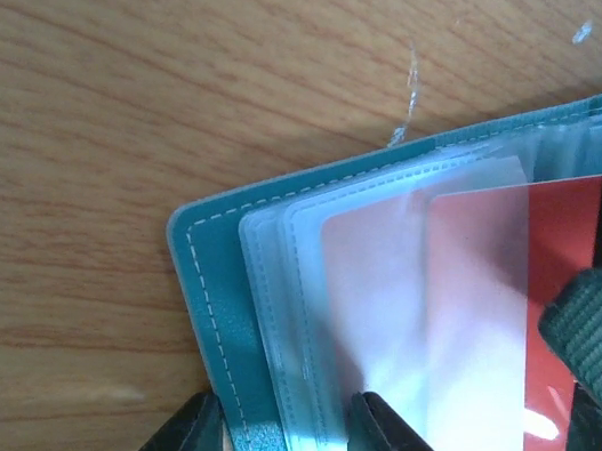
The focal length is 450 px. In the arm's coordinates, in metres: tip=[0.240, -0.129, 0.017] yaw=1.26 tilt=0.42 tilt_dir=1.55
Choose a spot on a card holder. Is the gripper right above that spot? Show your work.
Card holder: at (215, 325)
Going straight down, the gripper lands at: (283, 419)
Offset right in the picture ≈ -0.013 m
Offset up in the picture ≈ 0.023 m
Picture right, in the arm's axes = (cos(yaw), sin(yaw)) = (cos(1.26), sin(1.26)) = (0.306, 0.952)
Picture up, in the arm's axes = (-sin(yaw), cos(yaw)) = (-0.952, 0.306)
Move = offset right · picture right + offset up · picture up = -0.013 · (0.306, 0.952) + 0.023 · (-0.952, 0.306) = (-0.026, -0.005) m
New position = tip + move = (0.240, -0.129) + (-0.026, -0.005) = (0.214, -0.134) m
Distance to move = √((-0.026)² + (-0.005)²) = 0.026 m
Lined up (within 0.02 m)? 0.026 ≥ 0.02, so no
